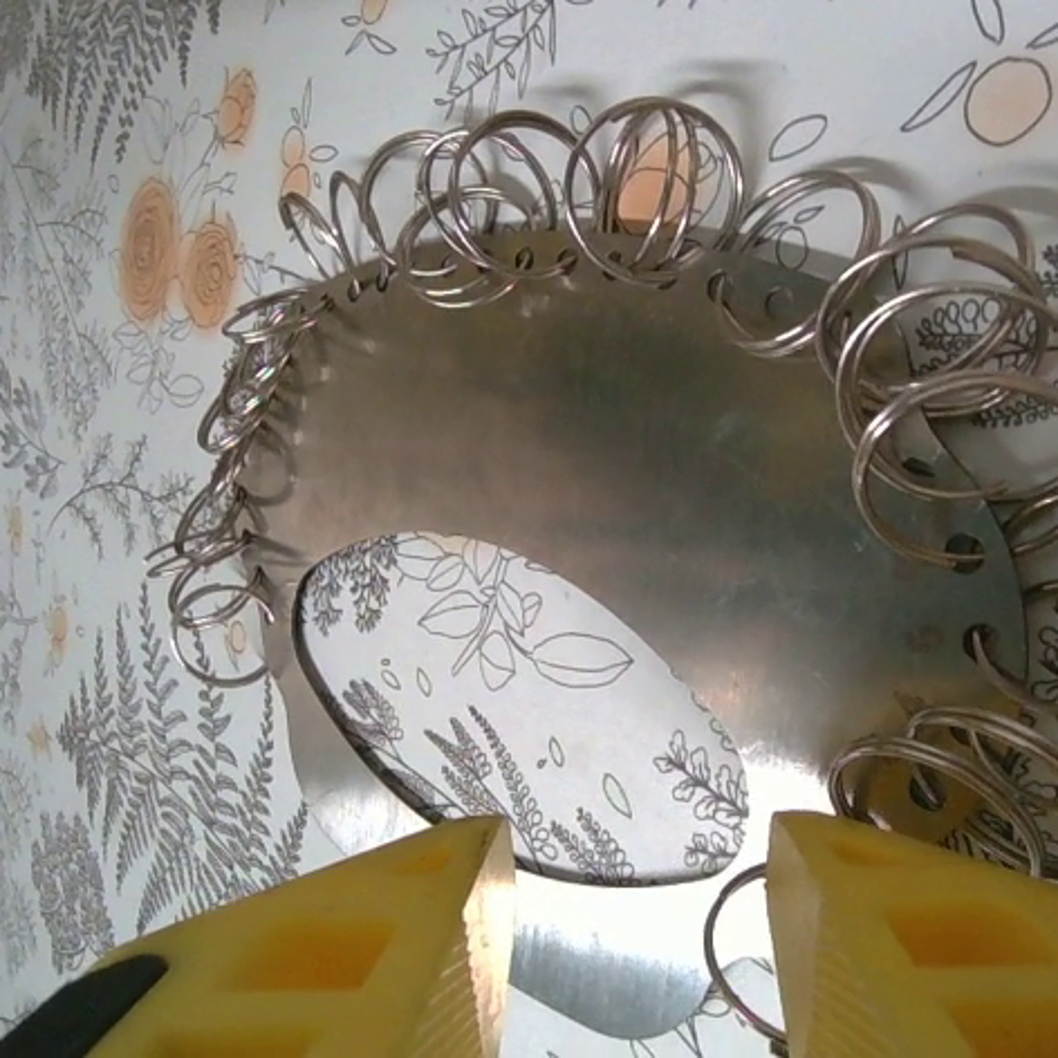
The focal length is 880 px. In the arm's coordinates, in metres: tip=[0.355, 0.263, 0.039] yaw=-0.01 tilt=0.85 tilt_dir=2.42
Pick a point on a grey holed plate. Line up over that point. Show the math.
Grey holed plate: pixel (581, 424)
Going straight down, the gripper lands at: (763, 807)
Offset right in the picture ≈ -0.028 m
Offset up in the picture ≈ 0.053 m
Picture right, in the arm's axes = (cos(yaw), sin(yaw)) = (cos(-0.01), sin(-0.01)) = (1.000, -0.010)
Picture up, in the arm's axes = (-sin(yaw), cos(yaw)) = (0.010, 1.000)
Move = offset right * picture right + offset up * picture up = -0.028 * (1.000, -0.010) + 0.053 * (0.010, 1.000) = (-0.027, 0.053) m
New position = tip + move = (0.355, 0.263) + (-0.027, 0.053) = (0.328, 0.316) m
Length of the move = sqrt((-0.027)^2 + 0.053^2) = 0.059 m
Lined up to begin with (within 0.02 m)? 0.059 >= 0.02, so no
